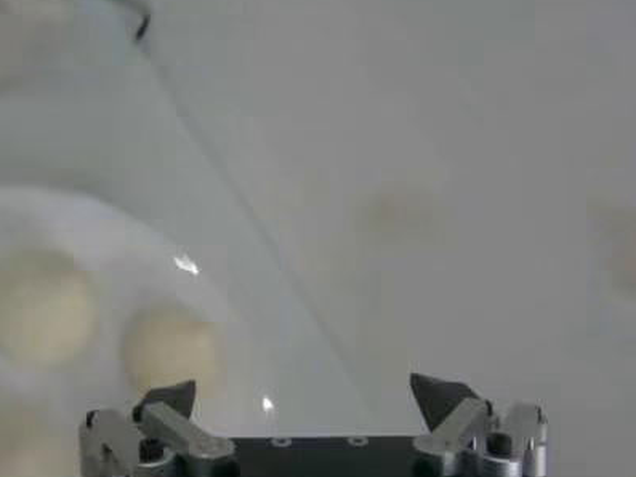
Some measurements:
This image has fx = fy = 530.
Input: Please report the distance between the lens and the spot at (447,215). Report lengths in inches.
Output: 21.5 inches
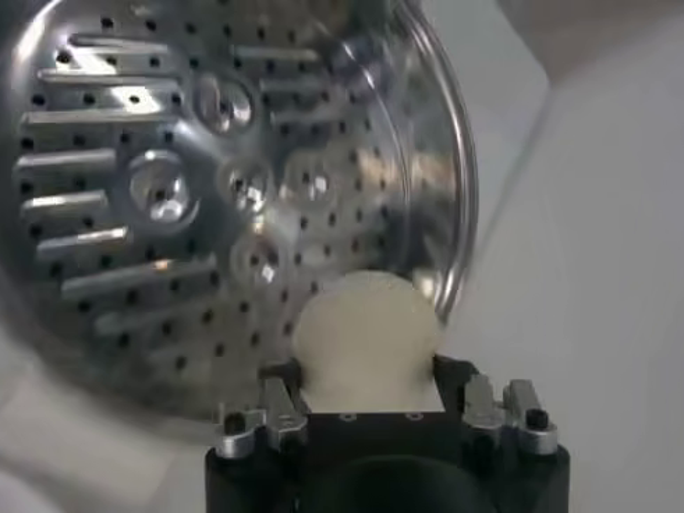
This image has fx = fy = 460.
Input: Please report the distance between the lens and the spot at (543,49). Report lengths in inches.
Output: 32.8 inches
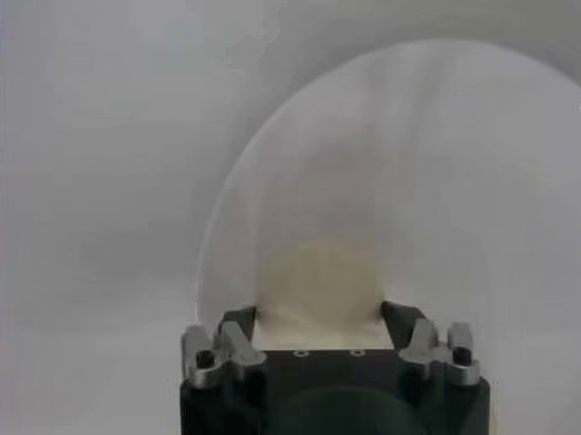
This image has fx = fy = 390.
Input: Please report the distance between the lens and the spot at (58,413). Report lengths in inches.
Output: 9.3 inches
